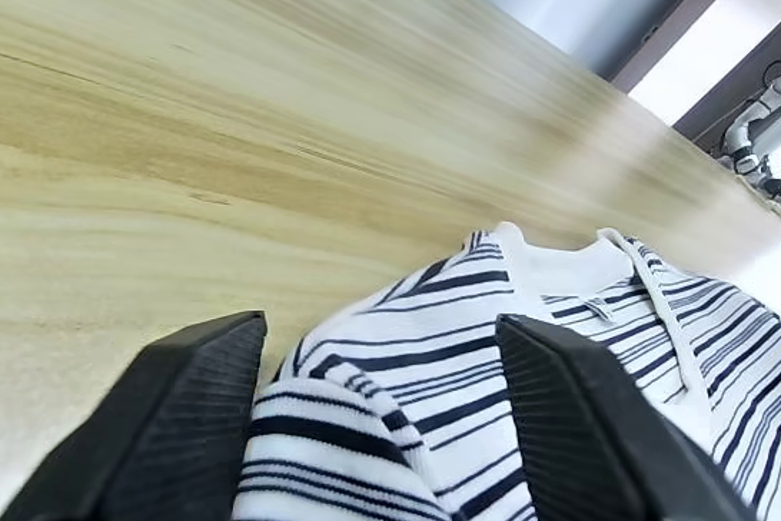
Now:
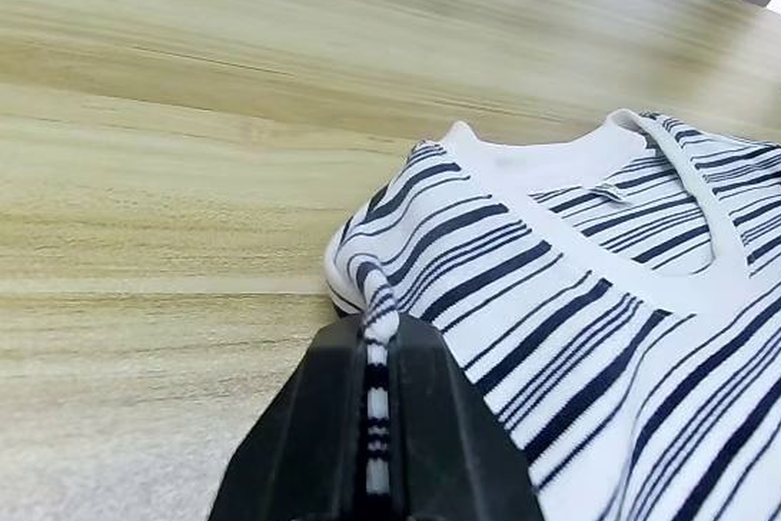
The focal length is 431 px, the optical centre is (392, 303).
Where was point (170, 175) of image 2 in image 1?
out of view
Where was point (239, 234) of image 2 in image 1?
out of view
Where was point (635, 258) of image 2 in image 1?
hidden
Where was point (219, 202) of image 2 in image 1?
out of view
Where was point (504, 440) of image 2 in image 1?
on the gripper
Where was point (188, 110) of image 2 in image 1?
out of view
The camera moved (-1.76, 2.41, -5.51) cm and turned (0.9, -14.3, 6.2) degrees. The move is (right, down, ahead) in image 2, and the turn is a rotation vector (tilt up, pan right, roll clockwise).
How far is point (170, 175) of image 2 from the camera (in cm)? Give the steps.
Same point in image 1: out of view, so can't triangulate
Depth by eye ≈ 13.1 cm
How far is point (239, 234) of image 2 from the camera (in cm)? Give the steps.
Same point in image 1: out of view, so can't triangulate
Depth by eye ≈ 12.3 cm
